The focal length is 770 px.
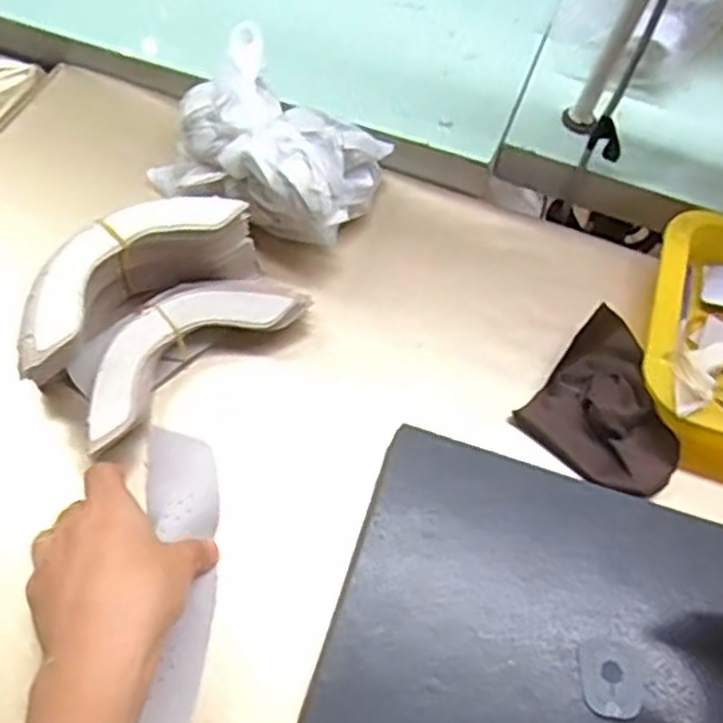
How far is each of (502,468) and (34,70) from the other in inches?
20.04

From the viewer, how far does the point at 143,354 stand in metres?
0.467

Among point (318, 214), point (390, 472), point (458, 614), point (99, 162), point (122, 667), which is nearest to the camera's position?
point (122, 667)

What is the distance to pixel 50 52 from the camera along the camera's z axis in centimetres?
66.2

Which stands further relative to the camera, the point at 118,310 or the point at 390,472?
the point at 118,310

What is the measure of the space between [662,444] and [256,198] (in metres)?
0.318

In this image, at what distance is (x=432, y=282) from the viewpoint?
569mm

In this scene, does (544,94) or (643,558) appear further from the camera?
(544,94)

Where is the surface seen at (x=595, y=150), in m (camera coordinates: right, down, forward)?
(0.181, -0.164, 0.598)

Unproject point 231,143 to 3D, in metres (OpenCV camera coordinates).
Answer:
(-0.088, -0.148, 0.524)

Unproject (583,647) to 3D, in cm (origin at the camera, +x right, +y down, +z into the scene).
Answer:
(11.7, 15.1, 40.7)

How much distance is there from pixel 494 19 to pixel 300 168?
0.336 meters

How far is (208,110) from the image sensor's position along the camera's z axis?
0.540 meters

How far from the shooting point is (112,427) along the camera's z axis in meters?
0.439

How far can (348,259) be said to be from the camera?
0.575 m

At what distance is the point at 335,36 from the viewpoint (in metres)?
0.685

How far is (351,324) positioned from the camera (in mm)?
542

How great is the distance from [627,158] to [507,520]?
0.356m

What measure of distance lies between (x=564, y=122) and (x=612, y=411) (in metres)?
0.275

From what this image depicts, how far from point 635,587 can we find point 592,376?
14.6cm

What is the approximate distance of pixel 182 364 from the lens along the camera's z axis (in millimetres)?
503

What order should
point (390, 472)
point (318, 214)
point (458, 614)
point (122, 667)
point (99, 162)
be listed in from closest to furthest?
point (122, 667)
point (458, 614)
point (390, 472)
point (318, 214)
point (99, 162)
